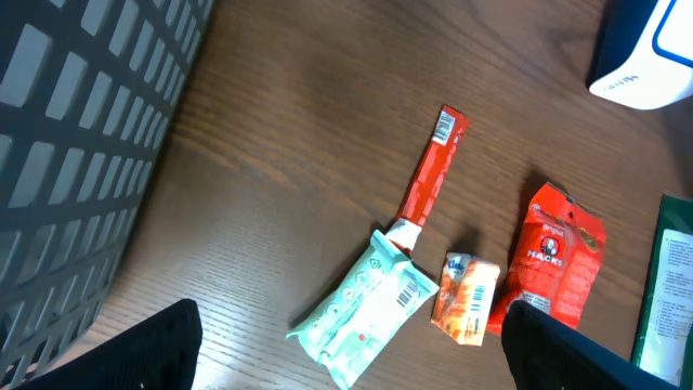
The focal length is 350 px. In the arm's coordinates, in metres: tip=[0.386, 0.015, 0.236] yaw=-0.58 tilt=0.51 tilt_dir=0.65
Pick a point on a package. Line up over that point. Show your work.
Package: pixel (559, 250)
Going straight down, the gripper lands at: (300, 236)
Offset right in the image ≈ 0.242 m
Offset up in the image ≈ -0.011 m
Image right, in the arm's axes = (cos(yaw), sin(yaw)) = (cos(-0.58), sin(-0.58)) = (0.836, -0.548)
Image up, in the arm's axes = (-sin(yaw), cos(yaw)) = (0.548, 0.836)
Move = offset right * image right + offset up * image up = 0.242 * (0.836, -0.548) + (-0.011) * (0.548, 0.836) = (0.196, -0.142) m
New position = tip + move = (0.386, 0.015) + (0.196, -0.142) = (0.582, -0.127) m
Distance to move = sqrt(0.196^2 + (-0.142)^2) = 0.242 m
Lined up before the move (within 0.02 m)? 0.242 >= 0.02, so no
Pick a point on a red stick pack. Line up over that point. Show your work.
Red stick pack: pixel (450, 128)
Going straight down, the gripper lands at: (300, 236)
Offset right in the image ≈ 0.148 m
Offset up in the image ≈ 0.108 m
Image right, in the arm's axes = (cos(yaw), sin(yaw)) = (cos(-0.58), sin(-0.58)) = (0.836, -0.548)
Image up, in the arm's axes = (-sin(yaw), cos(yaw)) = (0.548, 0.836)
Move = offset right * image right + offset up * image up = 0.148 * (0.836, -0.548) + 0.108 * (0.548, 0.836) = (0.183, 0.009) m
New position = tip + move = (0.386, 0.015) + (0.183, 0.009) = (0.569, 0.024) m
Distance to move = sqrt(0.183^2 + 0.009^2) = 0.183 m
Lined up before the move (within 0.02 m)? 0.183 >= 0.02, so no
